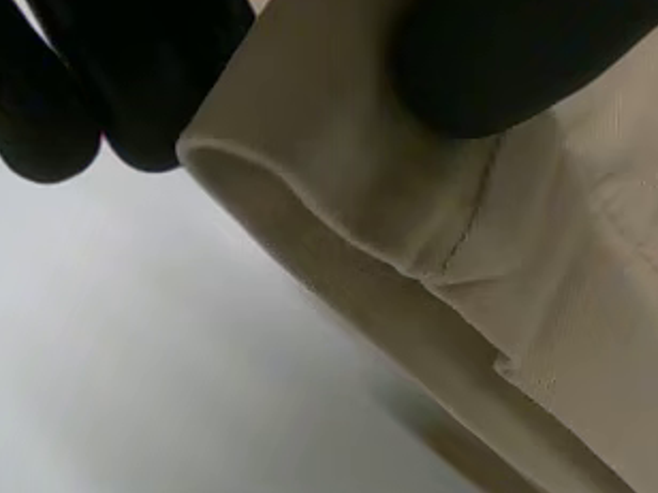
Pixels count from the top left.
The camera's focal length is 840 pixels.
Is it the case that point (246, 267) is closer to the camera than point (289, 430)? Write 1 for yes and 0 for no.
0

